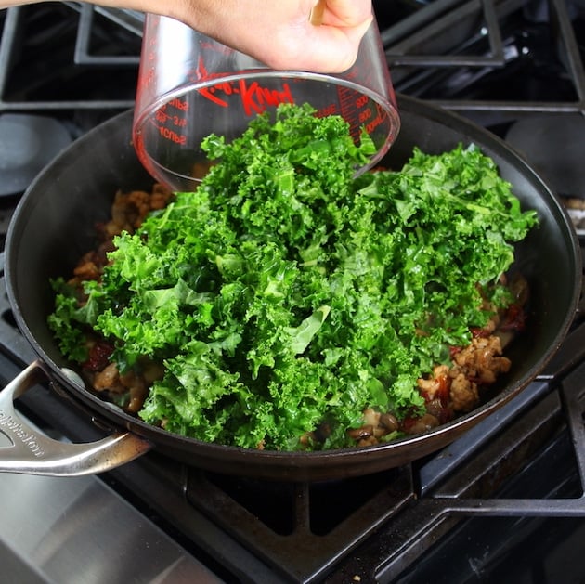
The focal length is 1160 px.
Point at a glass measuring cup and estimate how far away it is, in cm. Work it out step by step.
Position in the image: (240, 94)
Endpoints: (136, 101), (393, 92)
Size in pixels = sqrt((393 - 136)**2 + (101 - 92)**2) = 257 px
Real size ~ 13.0 cm
Depth = focal length * real size / size in pixels = 1160 * 13.0 / 257 = 58.7 cm
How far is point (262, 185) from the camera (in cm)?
54.0
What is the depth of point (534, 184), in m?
0.596
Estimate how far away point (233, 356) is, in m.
0.511
